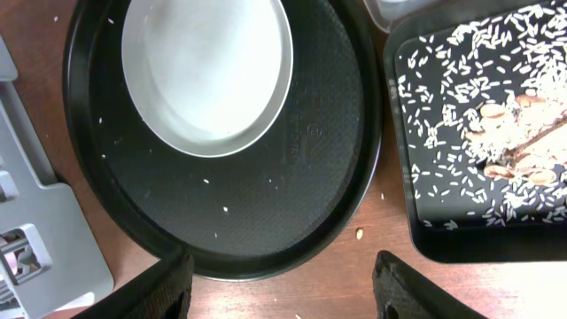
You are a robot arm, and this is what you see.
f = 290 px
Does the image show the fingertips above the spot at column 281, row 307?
yes
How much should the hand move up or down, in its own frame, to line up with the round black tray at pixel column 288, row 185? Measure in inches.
3.0 down
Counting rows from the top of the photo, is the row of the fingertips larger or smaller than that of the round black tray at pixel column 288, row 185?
larger
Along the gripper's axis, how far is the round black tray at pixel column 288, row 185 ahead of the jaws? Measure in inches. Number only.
7.2
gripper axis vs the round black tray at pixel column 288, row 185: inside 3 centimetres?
no
